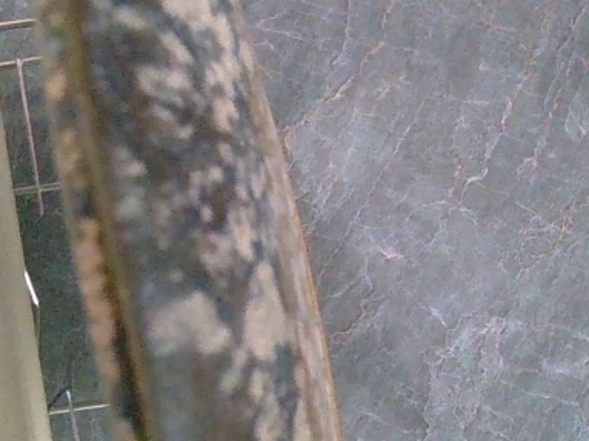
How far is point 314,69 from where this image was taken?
31.6 centimetres

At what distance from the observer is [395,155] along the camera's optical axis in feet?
1.024

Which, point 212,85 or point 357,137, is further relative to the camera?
point 357,137

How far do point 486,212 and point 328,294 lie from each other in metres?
0.092

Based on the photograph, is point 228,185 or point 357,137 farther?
point 357,137

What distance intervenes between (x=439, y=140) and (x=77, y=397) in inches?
9.18

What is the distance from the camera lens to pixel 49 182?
1.059 feet

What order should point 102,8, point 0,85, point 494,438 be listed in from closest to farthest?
point 102,8
point 494,438
point 0,85

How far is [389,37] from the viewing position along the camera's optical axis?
31.4 cm

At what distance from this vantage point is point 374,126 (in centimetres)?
31.3

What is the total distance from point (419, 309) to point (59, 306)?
0.190 m

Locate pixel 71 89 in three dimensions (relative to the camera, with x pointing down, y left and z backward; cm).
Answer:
(-1.0, 1.7, -4.8)

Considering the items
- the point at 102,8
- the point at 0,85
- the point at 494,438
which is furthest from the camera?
the point at 0,85

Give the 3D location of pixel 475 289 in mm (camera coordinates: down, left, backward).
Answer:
(36, -94, -307)

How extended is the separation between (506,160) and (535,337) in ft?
0.305

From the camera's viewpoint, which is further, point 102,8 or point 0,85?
point 0,85

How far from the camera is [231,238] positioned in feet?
0.191

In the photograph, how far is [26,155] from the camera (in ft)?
1.059

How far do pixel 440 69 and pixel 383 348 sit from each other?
147 mm

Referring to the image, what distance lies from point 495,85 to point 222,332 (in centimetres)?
29.2

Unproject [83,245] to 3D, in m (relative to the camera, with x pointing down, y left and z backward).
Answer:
(0.002, 0.016, -0.047)

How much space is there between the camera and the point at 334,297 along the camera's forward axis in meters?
0.312

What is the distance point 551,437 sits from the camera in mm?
303
